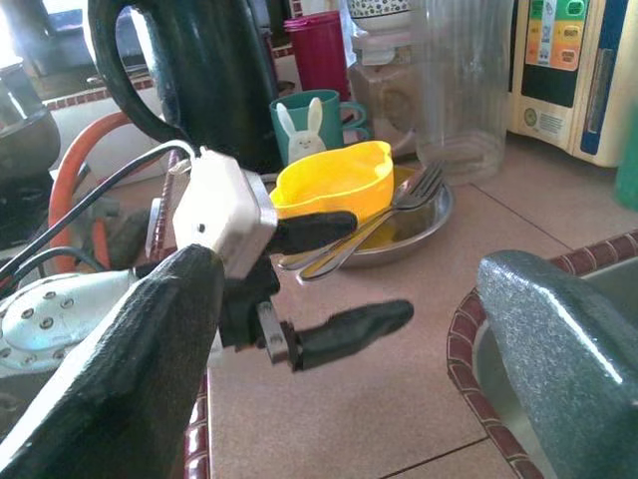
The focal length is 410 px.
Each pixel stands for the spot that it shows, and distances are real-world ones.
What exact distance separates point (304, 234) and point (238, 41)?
31.6cm

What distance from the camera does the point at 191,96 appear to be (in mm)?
472

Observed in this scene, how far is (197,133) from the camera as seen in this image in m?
0.49

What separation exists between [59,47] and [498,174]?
91.5 cm

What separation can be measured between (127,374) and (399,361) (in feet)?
0.70

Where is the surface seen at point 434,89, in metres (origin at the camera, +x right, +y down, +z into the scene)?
(0.115, -0.145, 0.398)

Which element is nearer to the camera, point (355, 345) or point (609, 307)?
point (609, 307)

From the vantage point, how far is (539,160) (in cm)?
43.4

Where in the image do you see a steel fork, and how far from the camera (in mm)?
(414, 191), 366 mm

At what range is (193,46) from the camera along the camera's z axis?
447 mm

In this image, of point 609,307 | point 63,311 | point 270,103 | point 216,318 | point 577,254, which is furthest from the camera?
point 270,103

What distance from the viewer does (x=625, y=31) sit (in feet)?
1.01

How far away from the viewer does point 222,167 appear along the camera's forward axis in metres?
0.18

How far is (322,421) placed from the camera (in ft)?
0.73

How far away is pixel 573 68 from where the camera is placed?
14.10 inches

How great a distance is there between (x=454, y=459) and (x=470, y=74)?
32.4 centimetres

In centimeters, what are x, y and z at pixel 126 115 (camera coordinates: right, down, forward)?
(-23.7, -14.6, 48.9)

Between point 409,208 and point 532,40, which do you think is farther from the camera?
point 532,40
